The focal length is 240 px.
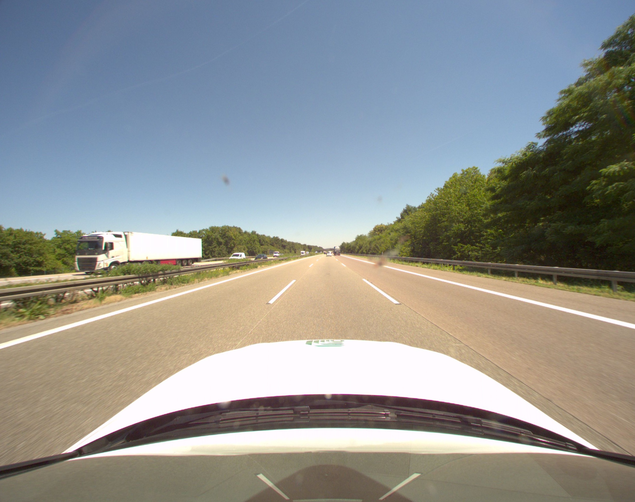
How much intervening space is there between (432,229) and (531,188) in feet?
53.7

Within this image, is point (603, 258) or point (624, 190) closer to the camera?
point (624, 190)

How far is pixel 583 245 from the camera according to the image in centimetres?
1532

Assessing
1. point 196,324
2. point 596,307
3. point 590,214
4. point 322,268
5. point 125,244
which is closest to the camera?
point 196,324

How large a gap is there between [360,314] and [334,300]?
5.74 ft

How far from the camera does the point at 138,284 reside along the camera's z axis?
10123 mm

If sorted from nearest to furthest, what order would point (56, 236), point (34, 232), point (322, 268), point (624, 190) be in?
1. point (624, 190)
2. point (322, 268)
3. point (34, 232)
4. point (56, 236)

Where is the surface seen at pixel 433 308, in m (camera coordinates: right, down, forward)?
(2.85, 1.50, 6.09)

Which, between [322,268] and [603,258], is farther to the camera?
[322,268]

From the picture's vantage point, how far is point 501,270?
15.3m

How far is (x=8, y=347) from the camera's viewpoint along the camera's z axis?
158 inches

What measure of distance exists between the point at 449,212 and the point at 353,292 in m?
25.9

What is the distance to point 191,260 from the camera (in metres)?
34.1

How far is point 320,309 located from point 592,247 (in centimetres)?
2040

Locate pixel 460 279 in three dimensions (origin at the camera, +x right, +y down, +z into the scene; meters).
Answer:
(6.98, 1.49, 11.94)

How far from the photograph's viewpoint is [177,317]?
570cm

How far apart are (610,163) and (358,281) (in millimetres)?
13547

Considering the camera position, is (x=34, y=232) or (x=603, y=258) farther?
(x=34, y=232)

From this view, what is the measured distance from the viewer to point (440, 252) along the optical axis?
30.3m

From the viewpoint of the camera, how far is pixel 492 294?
25.9ft

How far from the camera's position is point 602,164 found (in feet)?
39.4

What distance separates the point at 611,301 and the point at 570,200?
11196mm

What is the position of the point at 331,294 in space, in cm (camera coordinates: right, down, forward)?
(35, 158, 852)
